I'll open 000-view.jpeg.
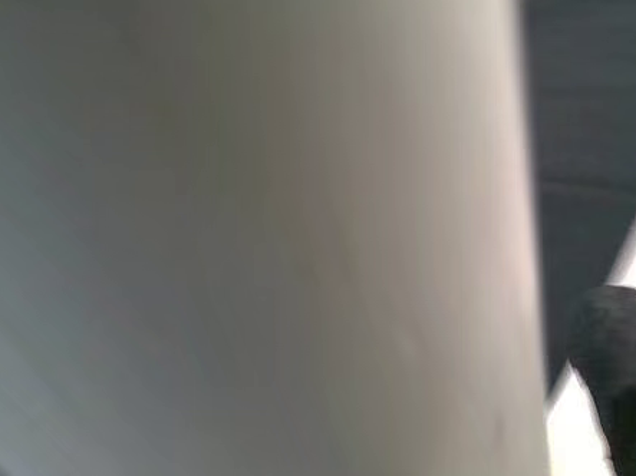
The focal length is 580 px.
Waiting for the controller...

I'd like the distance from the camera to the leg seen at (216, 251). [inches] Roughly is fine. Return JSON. {"answer_in": 2}
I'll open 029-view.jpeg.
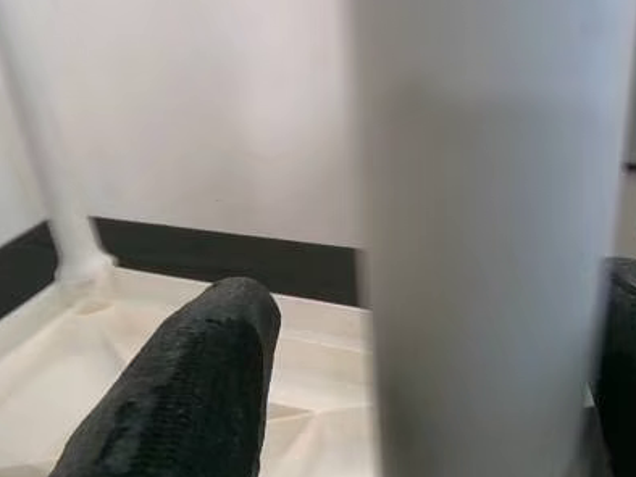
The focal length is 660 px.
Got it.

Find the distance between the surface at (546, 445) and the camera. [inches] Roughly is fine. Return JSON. {"answer_in": 3}
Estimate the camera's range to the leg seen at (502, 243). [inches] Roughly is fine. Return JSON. {"answer_in": 3}
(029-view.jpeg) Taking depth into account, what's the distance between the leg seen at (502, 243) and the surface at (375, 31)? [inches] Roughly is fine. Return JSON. {"answer_in": 1}
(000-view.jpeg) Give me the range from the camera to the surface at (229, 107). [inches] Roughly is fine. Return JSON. {"answer_in": 2}
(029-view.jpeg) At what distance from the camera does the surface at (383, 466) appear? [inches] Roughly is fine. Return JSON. {"answer_in": 4}
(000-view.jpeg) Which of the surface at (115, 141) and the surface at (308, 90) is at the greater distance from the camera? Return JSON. {"answer": "surface at (308, 90)"}
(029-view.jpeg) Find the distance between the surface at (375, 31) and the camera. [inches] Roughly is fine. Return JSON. {"answer_in": 3}
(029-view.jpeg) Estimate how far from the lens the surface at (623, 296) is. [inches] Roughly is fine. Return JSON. {"answer_in": 3}
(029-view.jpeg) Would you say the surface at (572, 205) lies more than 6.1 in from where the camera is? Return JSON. {"answer": false}
